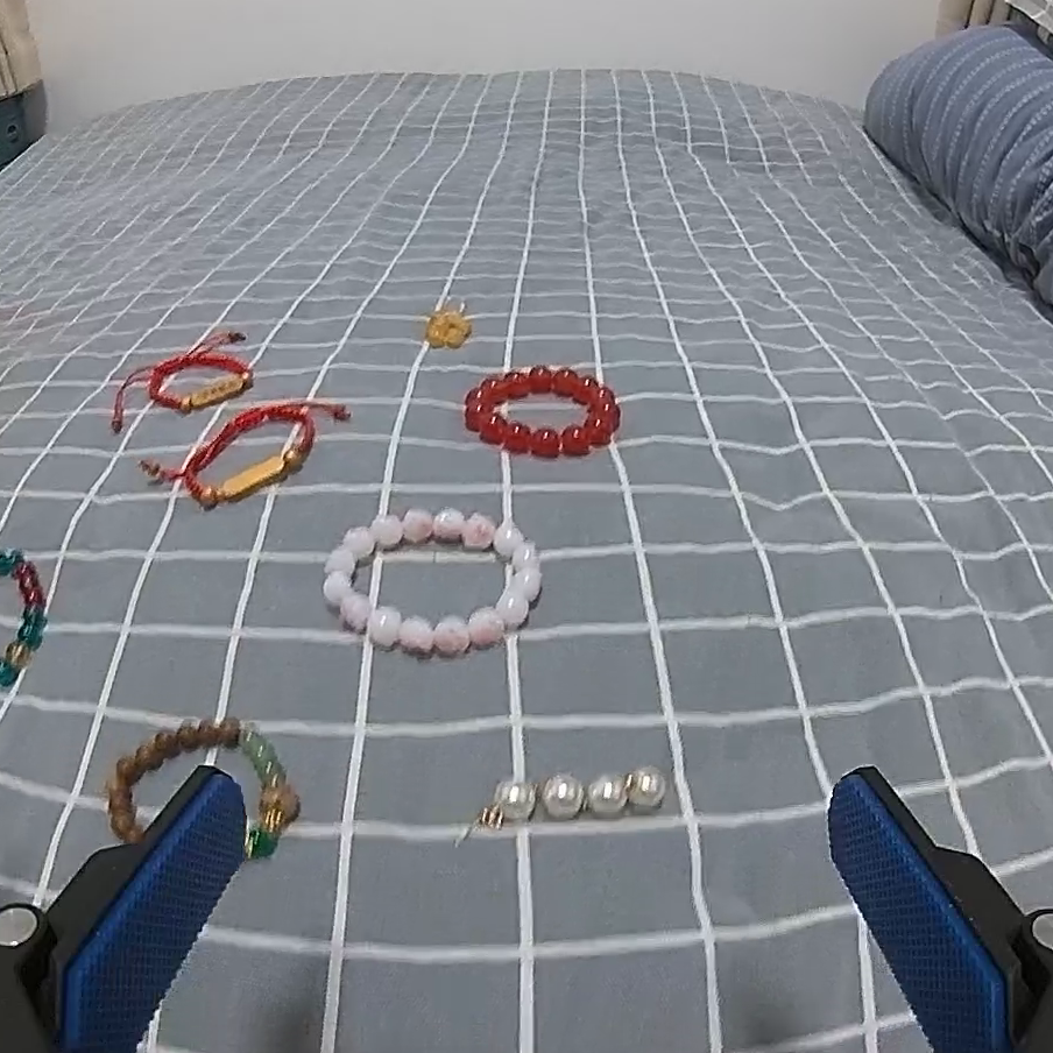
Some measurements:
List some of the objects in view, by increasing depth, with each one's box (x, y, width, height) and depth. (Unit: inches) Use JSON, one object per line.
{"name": "multicolored bead bracelet", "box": [107, 718, 192, 140], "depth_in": 7.4}
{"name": "pearl hair clip", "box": [473, 766, 194, 62], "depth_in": 7.9}
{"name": "pearl hair clip", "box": [323, 509, 220, 148], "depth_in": 9.4}
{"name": "red string bracelet", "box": [141, 401, 208, 106], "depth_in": 11.4}
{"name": "red bead bracelet", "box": [465, 366, 156, 93], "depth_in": 12.8}
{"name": "red string bracelet", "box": [111, 332, 142, 101], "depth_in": 14.2}

